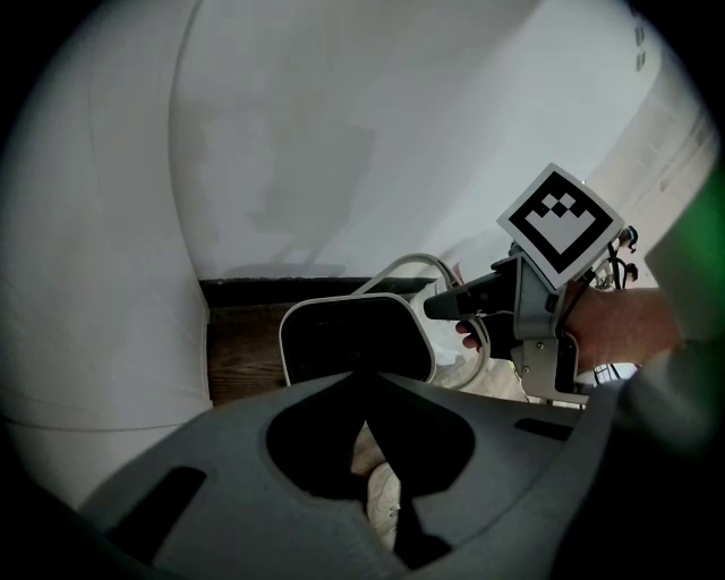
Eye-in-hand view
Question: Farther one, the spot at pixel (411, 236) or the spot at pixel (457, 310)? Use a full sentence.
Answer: Of the spot at pixel (411, 236) and the spot at pixel (457, 310), the more remote from the camera is the spot at pixel (411, 236).

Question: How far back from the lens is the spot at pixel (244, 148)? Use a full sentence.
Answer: Along the camera's viewing axis, the spot at pixel (244, 148) is 13.8 cm out.

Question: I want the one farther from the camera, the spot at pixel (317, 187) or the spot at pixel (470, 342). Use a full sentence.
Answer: Of the spot at pixel (317, 187) and the spot at pixel (470, 342), the one with the larger depth is the spot at pixel (317, 187).

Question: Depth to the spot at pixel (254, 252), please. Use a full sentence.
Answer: In this image, the depth of the spot at pixel (254, 252) is roughly 27.0 cm.

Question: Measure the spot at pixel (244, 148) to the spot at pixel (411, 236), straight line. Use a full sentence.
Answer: distance from the spot at pixel (244, 148) to the spot at pixel (411, 236) is roughly 35.5 cm

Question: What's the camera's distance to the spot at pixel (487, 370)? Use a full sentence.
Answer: Measured from the camera, the spot at pixel (487, 370) is 63.8 cm away.

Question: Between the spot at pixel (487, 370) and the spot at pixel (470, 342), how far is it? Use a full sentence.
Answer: The 3D distance between the spot at pixel (470, 342) and the spot at pixel (487, 370) comes to 72.3 cm.

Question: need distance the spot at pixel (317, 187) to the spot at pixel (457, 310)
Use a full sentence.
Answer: The vector from the spot at pixel (317, 187) to the spot at pixel (457, 310) has a length of 23.6 cm.

